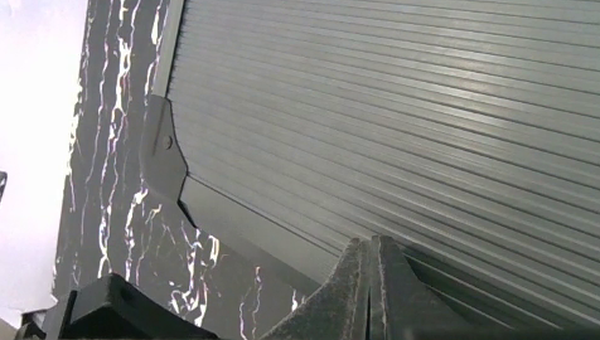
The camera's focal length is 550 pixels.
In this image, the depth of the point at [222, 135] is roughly 22 cm.
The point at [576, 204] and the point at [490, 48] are 4 cm apart.
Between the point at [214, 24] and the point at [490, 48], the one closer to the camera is the point at [490, 48].
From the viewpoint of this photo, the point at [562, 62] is 11 cm away.
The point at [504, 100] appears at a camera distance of 12 cm.
